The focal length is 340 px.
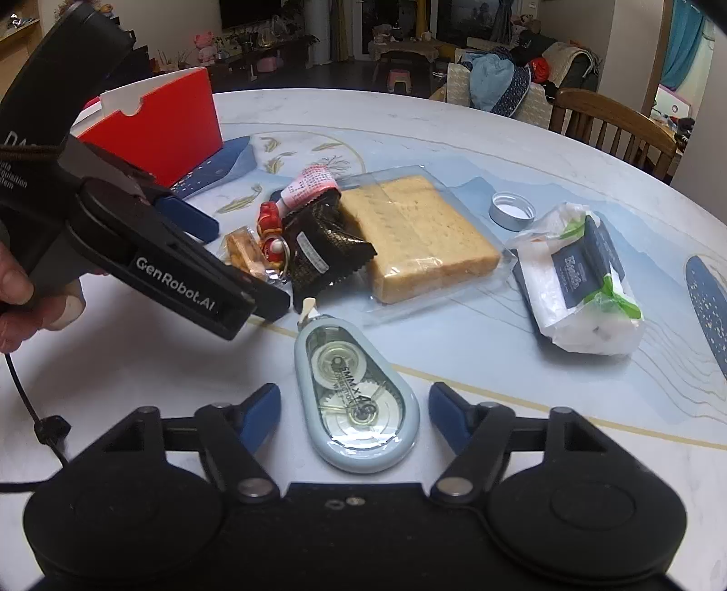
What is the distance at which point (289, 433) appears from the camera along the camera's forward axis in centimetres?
15.1

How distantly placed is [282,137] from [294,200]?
0.666ft

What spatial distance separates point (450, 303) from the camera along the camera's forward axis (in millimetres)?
205

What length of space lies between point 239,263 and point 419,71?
349.9 centimetres

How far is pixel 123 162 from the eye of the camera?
164 millimetres

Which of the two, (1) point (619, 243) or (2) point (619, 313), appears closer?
(2) point (619, 313)

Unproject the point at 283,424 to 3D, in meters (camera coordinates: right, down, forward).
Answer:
(-0.035, 0.054, 0.153)

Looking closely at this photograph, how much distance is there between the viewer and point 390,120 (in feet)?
1.303

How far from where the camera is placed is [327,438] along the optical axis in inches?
5.07

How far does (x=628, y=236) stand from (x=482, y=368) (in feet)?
0.805

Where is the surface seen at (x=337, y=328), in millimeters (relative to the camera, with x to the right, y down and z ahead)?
(-9, 8, 163)

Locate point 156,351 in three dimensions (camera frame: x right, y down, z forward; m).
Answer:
(-0.125, 0.025, 0.184)

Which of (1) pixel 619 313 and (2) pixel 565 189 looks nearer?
(1) pixel 619 313

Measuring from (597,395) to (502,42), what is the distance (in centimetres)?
477.3

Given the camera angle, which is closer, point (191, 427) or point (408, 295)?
point (191, 427)

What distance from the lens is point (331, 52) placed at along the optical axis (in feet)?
11.978

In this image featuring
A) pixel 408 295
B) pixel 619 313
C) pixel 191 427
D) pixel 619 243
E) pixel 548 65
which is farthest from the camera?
pixel 548 65

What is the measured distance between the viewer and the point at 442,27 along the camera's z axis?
10.515 feet

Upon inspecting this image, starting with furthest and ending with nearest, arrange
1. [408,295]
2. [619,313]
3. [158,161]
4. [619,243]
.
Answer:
[158,161] → [619,243] → [408,295] → [619,313]

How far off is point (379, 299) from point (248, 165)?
0.762 ft

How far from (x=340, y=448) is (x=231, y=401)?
0.071 metres

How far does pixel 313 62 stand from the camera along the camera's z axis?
3.569 meters

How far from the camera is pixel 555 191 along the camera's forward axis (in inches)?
11.69
